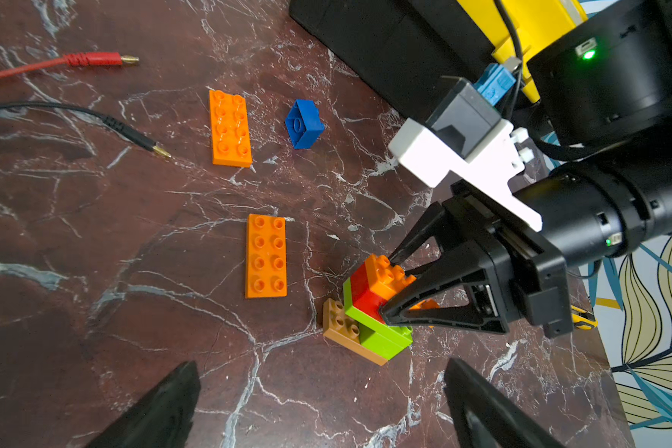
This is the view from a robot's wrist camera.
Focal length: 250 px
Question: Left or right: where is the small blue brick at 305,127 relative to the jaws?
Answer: left

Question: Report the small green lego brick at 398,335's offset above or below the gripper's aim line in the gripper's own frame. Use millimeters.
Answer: down 58 millimeters

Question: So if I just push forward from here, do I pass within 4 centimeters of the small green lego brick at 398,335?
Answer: no

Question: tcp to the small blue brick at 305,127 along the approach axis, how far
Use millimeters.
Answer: 157 millimeters

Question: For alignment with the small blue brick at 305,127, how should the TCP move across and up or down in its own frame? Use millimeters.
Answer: left 12 millimeters; up 62 millimeters

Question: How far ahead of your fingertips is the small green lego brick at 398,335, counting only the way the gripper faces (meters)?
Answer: 0.066 meters

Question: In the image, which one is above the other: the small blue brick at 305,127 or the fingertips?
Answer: the small blue brick at 305,127

